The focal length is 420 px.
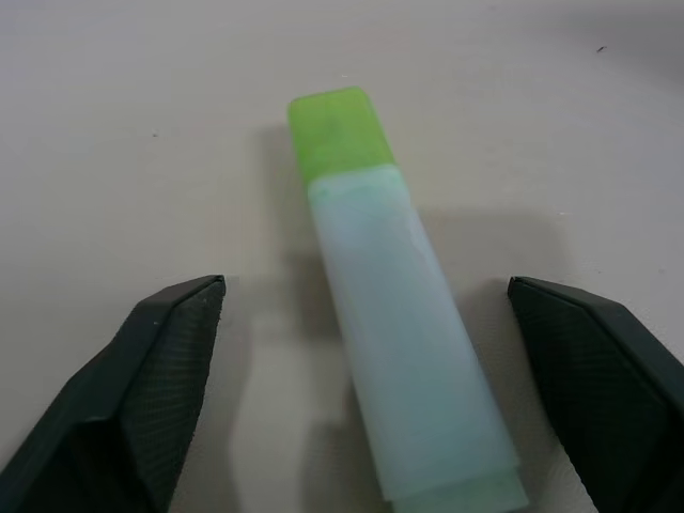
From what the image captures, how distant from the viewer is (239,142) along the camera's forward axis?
123mm

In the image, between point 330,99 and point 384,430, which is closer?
point 384,430

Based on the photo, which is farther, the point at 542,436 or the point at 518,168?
the point at 518,168

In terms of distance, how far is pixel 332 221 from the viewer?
3.63 inches

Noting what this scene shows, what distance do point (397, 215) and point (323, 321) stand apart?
0.030m

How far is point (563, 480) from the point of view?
8.3 cm

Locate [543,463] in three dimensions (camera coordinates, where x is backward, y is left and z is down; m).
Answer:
(-0.084, -0.041, 0.042)

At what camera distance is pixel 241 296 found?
0.102m

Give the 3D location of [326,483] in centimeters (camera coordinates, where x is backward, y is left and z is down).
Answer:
(-8.3, 0.3, 4.5)

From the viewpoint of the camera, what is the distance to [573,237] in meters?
0.108

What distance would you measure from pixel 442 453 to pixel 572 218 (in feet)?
0.241

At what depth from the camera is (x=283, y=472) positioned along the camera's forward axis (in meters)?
0.084

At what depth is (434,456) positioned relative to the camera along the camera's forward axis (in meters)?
0.071

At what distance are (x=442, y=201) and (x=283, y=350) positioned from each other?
5.7cm

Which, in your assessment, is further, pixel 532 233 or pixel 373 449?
pixel 532 233

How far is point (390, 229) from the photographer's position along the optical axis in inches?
3.55

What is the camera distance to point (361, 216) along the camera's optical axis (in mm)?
92

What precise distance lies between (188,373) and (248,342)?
22mm

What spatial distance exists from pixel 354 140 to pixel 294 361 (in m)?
0.053

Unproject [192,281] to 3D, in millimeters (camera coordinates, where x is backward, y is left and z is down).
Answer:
(-86, 30, 5)

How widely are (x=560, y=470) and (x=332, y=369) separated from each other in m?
0.050
